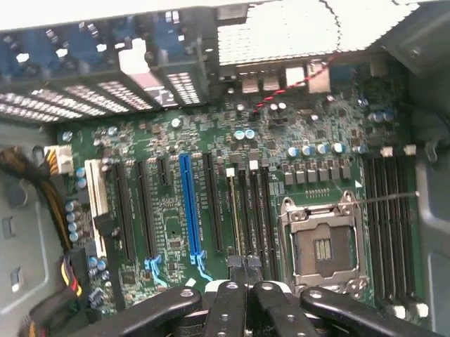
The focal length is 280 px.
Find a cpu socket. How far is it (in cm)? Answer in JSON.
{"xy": [325, 243], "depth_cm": 25.4}
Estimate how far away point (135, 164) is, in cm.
24.4
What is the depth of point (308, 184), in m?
0.25
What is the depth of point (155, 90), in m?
0.19
